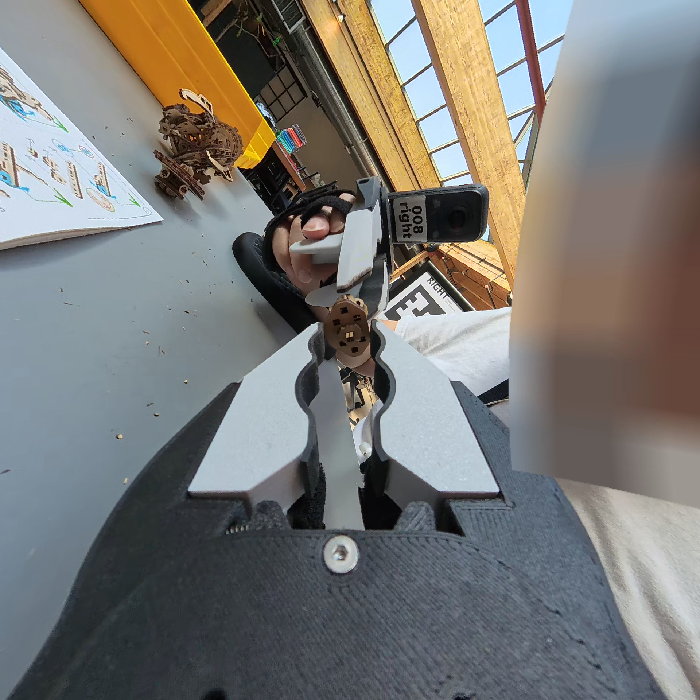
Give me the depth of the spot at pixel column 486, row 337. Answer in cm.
About 39.8 centimeters
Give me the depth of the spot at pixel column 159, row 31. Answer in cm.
About 35.8 centimeters
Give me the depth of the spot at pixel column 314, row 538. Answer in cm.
About 5.2 centimeters
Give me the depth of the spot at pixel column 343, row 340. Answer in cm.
About 14.7 centimeters
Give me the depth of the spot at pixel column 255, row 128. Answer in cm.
About 41.4 centimeters
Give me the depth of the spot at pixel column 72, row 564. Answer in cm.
About 7.9 centimeters
